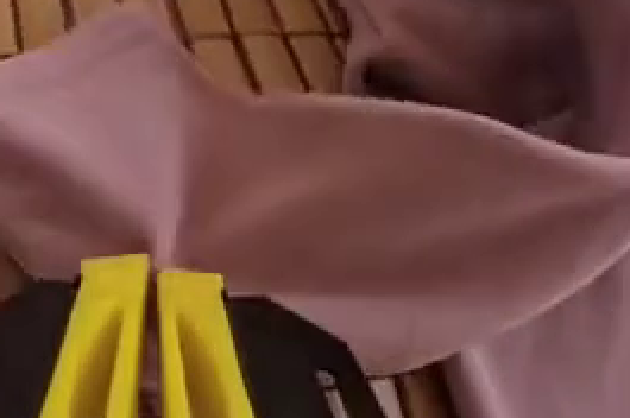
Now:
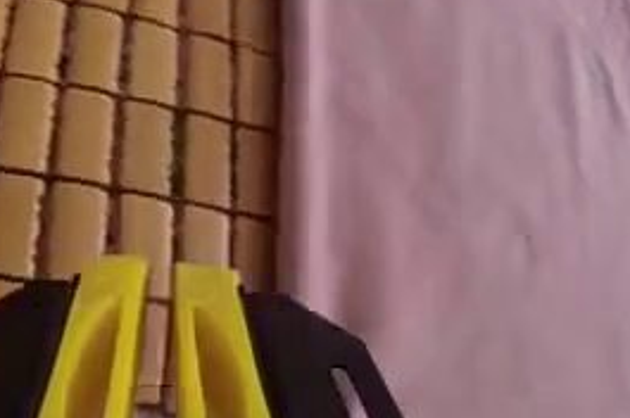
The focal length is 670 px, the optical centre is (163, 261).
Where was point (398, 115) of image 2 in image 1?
[526, 352]
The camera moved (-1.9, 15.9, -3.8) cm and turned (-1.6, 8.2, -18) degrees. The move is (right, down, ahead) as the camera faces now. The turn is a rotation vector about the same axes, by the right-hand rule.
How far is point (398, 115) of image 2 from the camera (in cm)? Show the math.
Match in image 1: (526, 352)
Lens distortion: too large to triangulate
Estimated depth ≈ 35.0 cm
